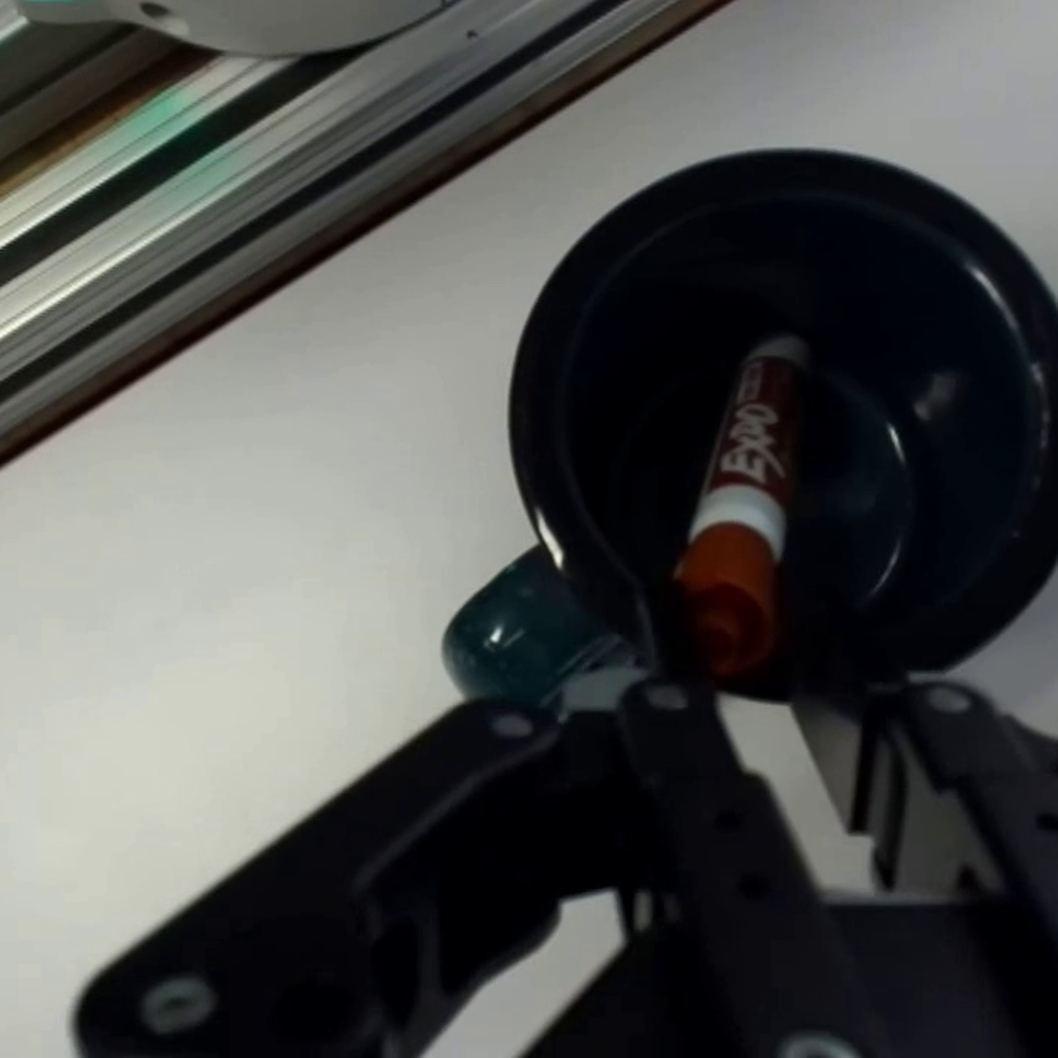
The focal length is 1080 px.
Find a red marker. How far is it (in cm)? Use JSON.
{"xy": [728, 567], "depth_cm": 17.6}
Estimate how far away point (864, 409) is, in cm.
26.4
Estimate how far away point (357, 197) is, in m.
0.301
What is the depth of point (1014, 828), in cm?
9.6
